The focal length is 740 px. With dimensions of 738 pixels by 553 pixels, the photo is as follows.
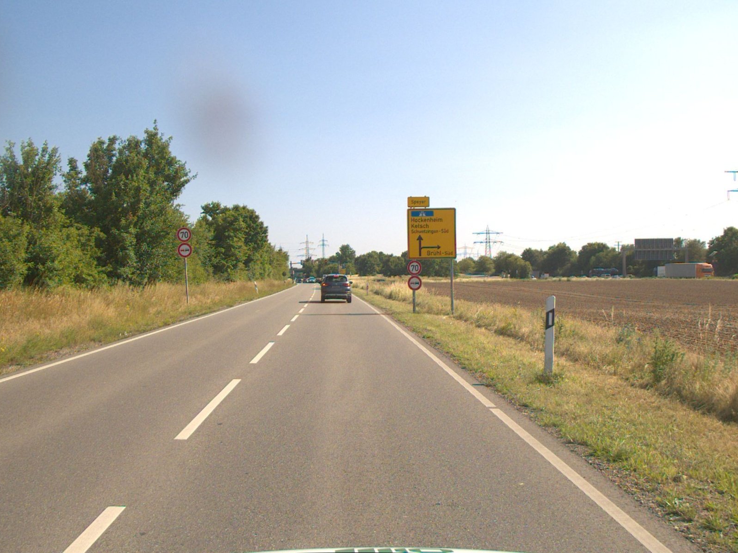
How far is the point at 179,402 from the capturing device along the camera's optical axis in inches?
351

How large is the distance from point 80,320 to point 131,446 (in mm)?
13087

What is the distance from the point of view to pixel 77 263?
24.1 metres

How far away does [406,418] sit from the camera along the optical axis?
8.01 meters

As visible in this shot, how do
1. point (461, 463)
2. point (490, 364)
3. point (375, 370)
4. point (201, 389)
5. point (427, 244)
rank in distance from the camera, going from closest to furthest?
point (461, 463), point (201, 389), point (375, 370), point (490, 364), point (427, 244)

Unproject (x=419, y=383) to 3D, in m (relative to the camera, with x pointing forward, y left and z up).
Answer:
(10.65, -0.72, -1.45)

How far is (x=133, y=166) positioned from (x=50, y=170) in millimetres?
8586

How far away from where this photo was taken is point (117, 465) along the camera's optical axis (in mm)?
5969

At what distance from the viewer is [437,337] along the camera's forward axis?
18.2 meters

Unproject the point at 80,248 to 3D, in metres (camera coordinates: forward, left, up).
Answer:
(28.88, 11.25, 1.03)

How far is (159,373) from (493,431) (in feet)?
19.9

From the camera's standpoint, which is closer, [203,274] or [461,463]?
[461,463]

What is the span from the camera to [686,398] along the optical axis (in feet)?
31.1

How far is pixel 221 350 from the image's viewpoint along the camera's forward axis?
14961mm

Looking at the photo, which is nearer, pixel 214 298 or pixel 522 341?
pixel 522 341

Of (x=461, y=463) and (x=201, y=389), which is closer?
(x=461, y=463)

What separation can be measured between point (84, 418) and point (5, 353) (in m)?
5.88

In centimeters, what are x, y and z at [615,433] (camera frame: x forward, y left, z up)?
(710, -233, -142)

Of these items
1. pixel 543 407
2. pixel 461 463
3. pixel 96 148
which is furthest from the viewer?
pixel 96 148

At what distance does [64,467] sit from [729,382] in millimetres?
7289

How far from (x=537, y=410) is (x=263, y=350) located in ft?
24.2

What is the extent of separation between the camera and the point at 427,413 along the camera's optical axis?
8.35m

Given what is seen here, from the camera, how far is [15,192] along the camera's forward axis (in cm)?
2381
